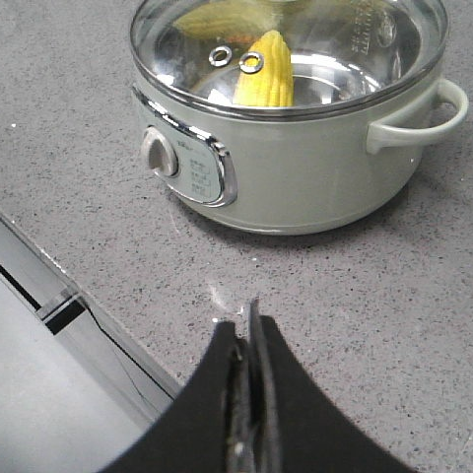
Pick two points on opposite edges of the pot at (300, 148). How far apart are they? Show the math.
True span ≈ 22.7 cm
Edge pixels: (140, 117), (465, 117)
Span in the image = 465 - 140 = 325 px
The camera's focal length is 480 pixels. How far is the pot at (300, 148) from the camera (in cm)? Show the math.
Distance from the camera = focal length * true span / span in the image = 480 * 22.7 / 325 = 33.5 cm
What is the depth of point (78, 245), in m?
0.425
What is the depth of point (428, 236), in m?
0.405
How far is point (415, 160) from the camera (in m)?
0.380
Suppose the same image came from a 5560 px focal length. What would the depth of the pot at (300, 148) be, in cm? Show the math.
Distance from the camera = focal length * true span / span in the image = 5560 * 22.7 / 325 = 388.3 cm
